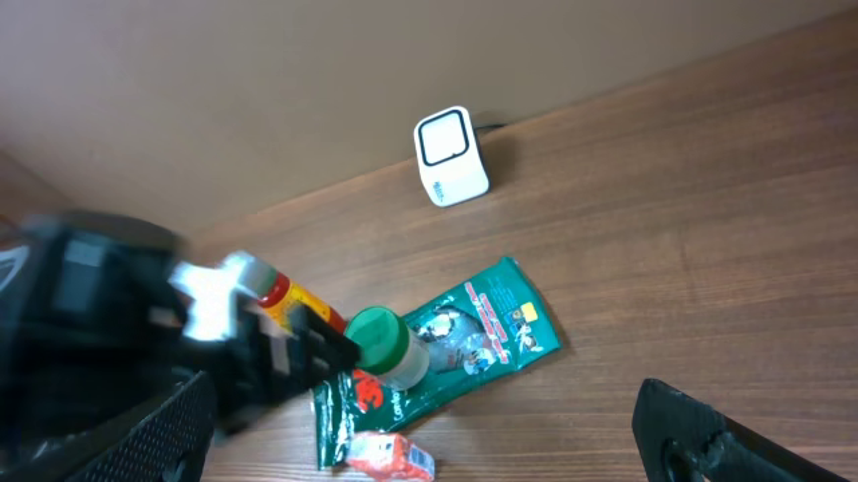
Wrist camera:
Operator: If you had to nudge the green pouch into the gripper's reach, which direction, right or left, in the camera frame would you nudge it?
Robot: left
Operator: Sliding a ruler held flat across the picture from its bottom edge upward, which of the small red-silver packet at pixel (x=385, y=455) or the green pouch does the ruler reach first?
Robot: the small red-silver packet
